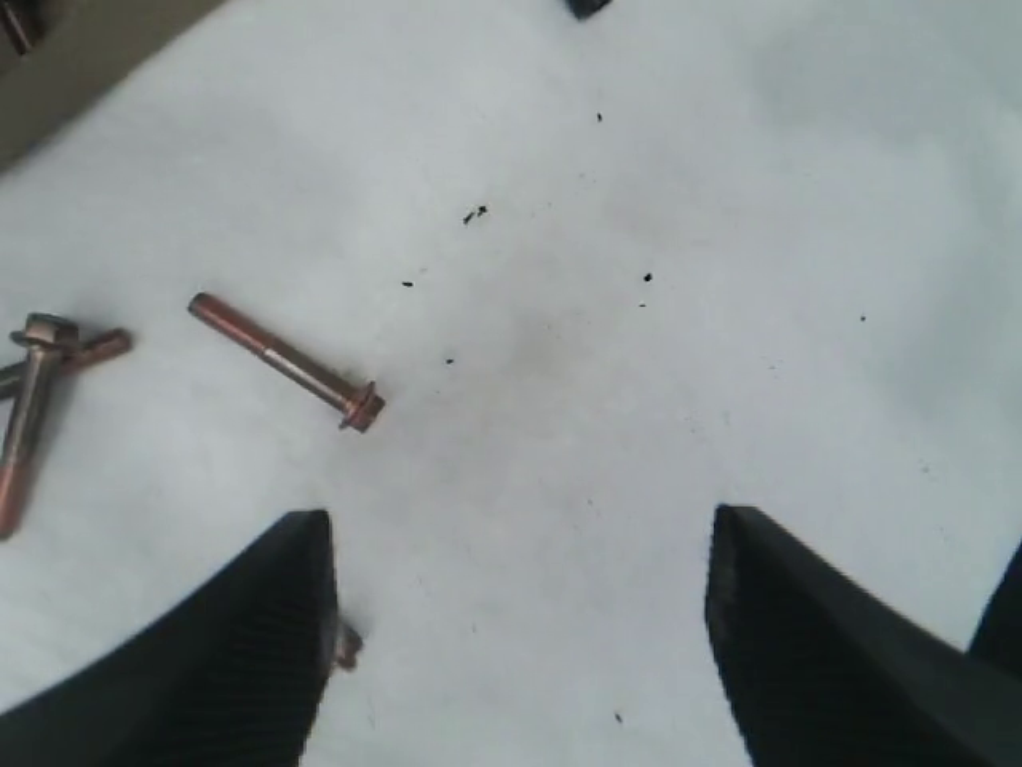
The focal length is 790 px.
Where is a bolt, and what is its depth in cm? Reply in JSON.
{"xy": [288, 365], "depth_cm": 28.6}
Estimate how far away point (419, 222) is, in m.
0.31
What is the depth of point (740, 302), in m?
0.35
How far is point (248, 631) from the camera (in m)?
0.09
